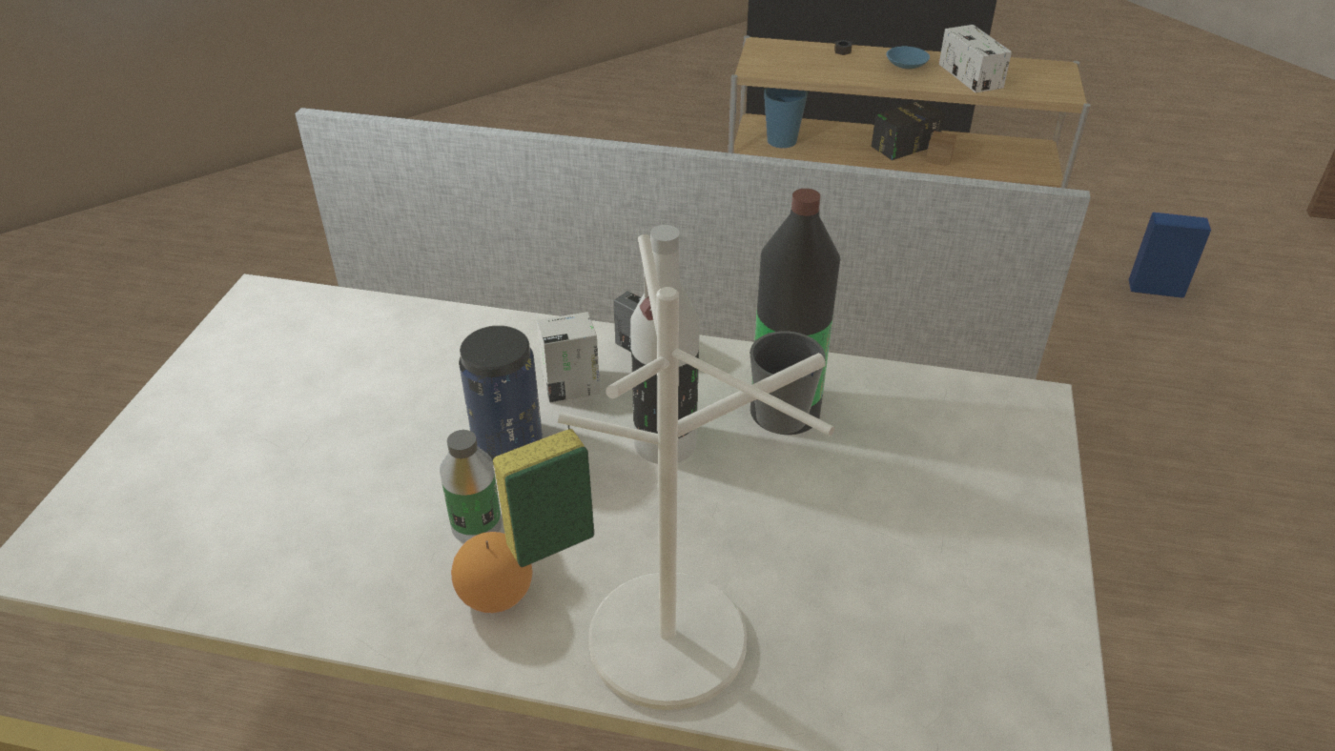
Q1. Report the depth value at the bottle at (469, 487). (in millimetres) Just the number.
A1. 1102

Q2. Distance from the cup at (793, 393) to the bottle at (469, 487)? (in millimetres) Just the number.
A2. 375

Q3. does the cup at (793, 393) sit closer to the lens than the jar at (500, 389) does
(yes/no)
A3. yes

